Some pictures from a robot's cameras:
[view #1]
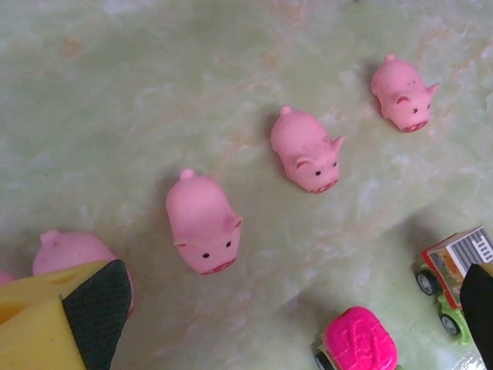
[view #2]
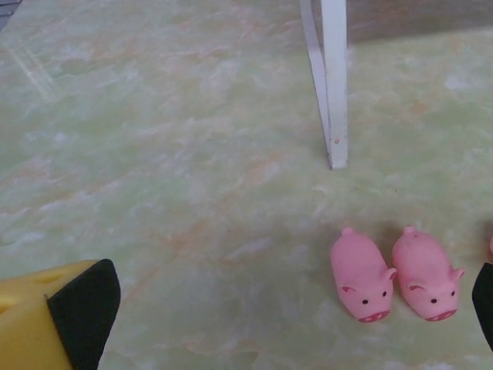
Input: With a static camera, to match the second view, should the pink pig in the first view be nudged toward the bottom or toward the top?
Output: toward the bottom
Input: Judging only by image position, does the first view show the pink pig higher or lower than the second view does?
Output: higher
